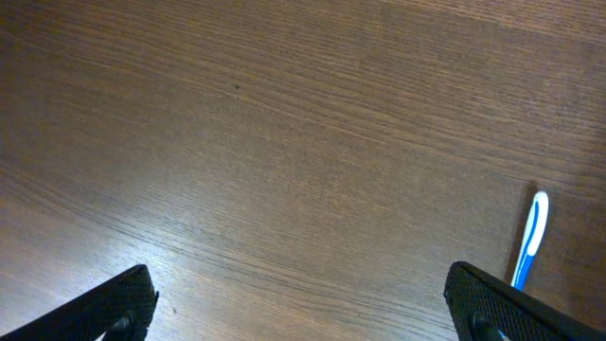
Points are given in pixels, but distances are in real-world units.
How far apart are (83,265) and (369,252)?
0.314m

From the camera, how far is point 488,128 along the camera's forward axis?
0.237 metres

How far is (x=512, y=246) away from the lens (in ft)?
0.807

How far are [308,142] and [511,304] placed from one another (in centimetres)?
21.2

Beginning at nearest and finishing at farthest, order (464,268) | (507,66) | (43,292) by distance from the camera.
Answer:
1. (464,268)
2. (507,66)
3. (43,292)

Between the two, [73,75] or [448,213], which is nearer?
[448,213]

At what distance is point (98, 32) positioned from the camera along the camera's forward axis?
29.2 cm

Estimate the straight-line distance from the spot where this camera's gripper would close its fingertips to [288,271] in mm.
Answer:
205

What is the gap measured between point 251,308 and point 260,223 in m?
0.090

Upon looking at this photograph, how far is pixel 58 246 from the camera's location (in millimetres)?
344

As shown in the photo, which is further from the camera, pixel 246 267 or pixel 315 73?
pixel 246 267

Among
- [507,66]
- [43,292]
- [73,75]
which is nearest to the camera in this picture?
[507,66]

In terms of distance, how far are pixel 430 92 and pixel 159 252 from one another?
299mm

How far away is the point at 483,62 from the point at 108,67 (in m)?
0.332

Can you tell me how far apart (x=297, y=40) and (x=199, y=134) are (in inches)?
4.86

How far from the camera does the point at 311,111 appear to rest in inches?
10.33

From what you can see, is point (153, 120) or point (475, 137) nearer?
point (475, 137)

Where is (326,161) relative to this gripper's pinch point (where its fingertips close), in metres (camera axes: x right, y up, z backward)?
(0.020, 0.042, -0.172)

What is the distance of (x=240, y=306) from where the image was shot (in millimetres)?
308

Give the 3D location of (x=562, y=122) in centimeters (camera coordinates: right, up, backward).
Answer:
(19.2, 3.6, -22.6)

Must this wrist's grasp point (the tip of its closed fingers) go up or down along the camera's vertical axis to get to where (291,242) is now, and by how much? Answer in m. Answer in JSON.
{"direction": "down", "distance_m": 0.032}

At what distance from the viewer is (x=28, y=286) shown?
1.190 feet

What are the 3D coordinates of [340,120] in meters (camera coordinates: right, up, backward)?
(0.031, 0.042, -0.259)

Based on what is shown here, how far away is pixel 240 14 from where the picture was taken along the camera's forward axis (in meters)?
0.262

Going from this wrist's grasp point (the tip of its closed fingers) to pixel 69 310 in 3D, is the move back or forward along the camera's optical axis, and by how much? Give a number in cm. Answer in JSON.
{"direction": "back", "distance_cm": 3.0}

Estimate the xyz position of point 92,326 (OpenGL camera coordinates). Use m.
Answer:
(-0.047, -0.035, -0.068)

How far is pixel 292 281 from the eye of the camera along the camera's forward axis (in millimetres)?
291
